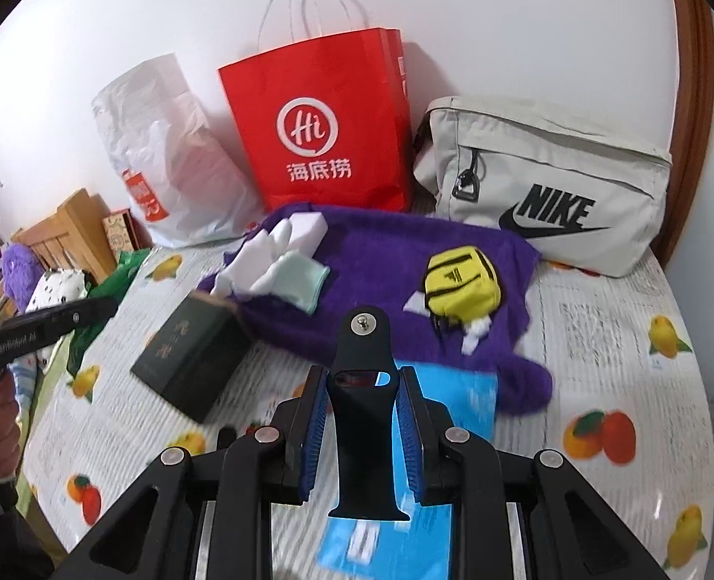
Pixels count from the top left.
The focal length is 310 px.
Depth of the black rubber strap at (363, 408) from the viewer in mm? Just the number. 108
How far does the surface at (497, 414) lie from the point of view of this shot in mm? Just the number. 231
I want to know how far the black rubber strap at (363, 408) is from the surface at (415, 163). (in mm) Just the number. 365
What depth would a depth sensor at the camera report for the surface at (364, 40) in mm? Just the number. 271
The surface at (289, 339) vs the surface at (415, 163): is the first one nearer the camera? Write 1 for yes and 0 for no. 1
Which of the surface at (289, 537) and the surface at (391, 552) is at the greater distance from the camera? surface at (289, 537)
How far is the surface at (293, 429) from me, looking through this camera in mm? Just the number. 77
